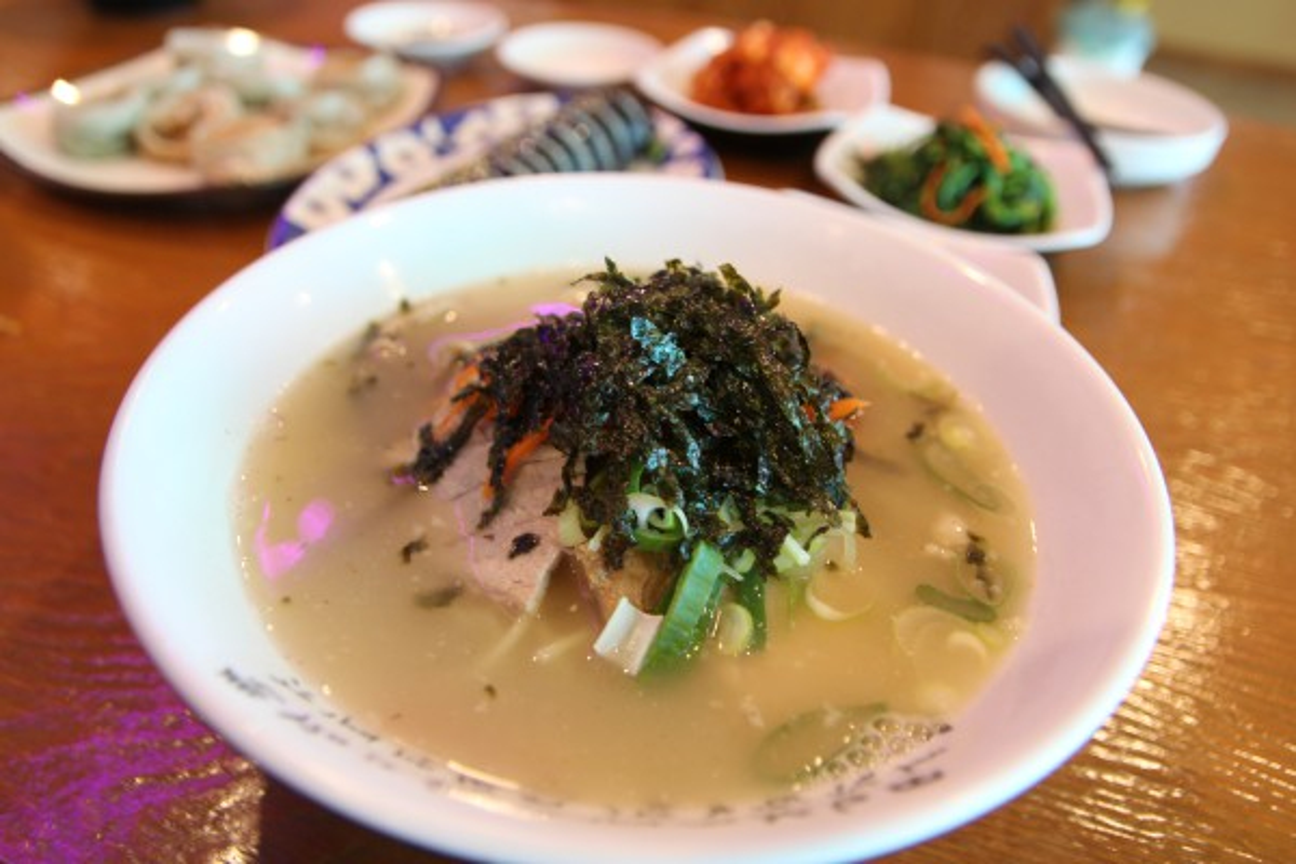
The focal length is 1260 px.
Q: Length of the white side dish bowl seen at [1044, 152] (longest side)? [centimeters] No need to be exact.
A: 13cm
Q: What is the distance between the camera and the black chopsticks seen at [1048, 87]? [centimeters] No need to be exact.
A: 60cm
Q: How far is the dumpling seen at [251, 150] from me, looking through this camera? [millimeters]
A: 527mm
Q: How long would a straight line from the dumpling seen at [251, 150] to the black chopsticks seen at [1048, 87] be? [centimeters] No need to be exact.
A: 37cm
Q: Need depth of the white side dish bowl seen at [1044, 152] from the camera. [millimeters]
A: 574mm
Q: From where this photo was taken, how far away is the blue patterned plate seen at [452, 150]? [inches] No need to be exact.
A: 22in
